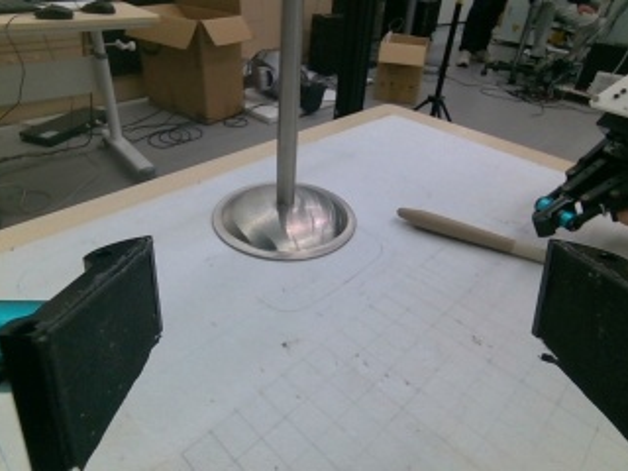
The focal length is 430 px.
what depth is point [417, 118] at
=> 74.7 centimetres
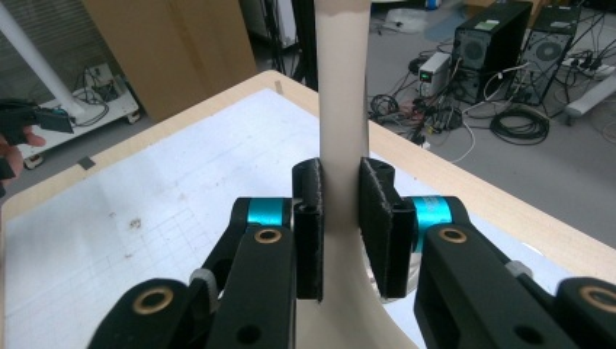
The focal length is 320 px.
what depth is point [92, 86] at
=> 194.3 centimetres
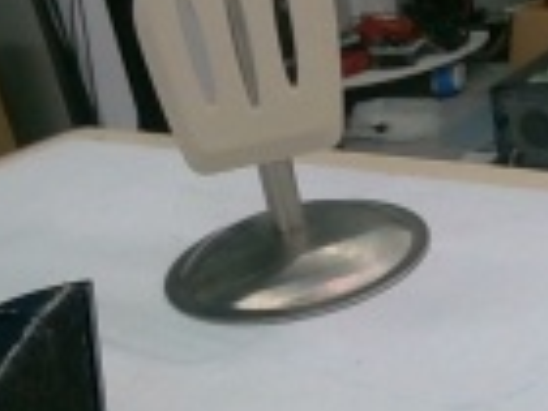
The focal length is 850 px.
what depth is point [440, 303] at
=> 39.1 centimetres
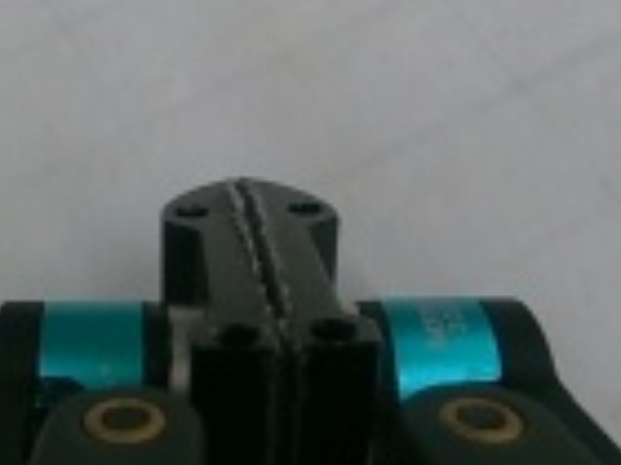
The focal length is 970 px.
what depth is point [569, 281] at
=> 11.6 centimetres
